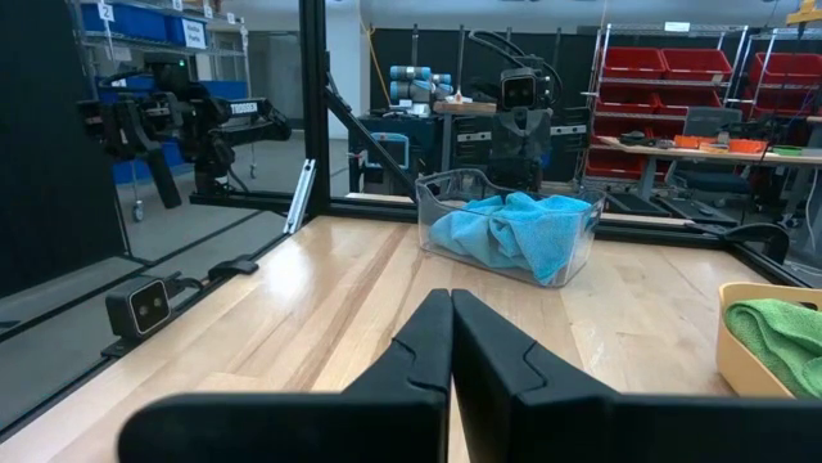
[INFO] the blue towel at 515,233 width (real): 0.15 m
